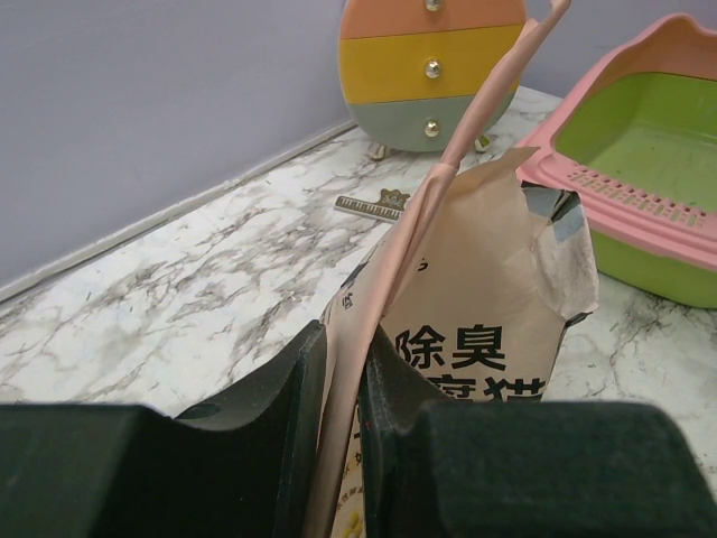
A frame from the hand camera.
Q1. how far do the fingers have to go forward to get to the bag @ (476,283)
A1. Roughly 0.026 m.

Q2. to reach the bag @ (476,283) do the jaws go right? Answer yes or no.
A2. Yes

